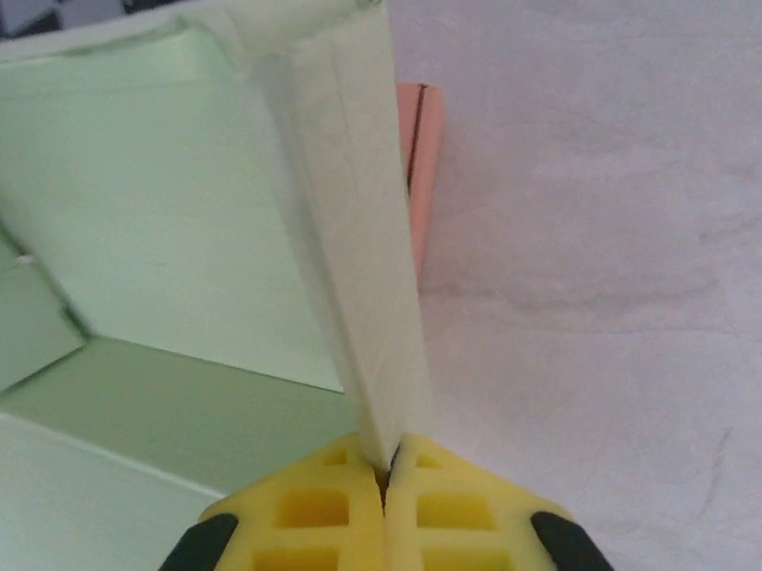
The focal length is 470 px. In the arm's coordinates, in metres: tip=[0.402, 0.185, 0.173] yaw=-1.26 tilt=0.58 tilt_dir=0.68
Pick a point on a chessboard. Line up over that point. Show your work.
Chessboard: at (27, 18)
Spot straight below the gripper: (450, 376)
Gap right in the picture ≈ -0.239 m
Gap up in the picture ≈ 0.209 m
Picture right, in the arm's axes = (cos(yaw), sin(yaw)) = (cos(-1.26), sin(-1.26)) = (0.306, -0.952)
Picture up, in the arm's axes = (-sin(yaw), cos(yaw)) = (0.952, 0.306)
Move = gap right × picture right + gap up × picture up = -0.239 × (0.306, -0.952) + 0.209 × (0.952, 0.306) = (0.126, 0.291) m
New position = tip + move = (0.402, 0.185) + (0.126, 0.291) = (0.528, 0.476) m
Length of the move = √(0.126² + 0.291²) = 0.317 m
Lined up before the move (within 0.02 m)? 0.317 ≥ 0.02, so no
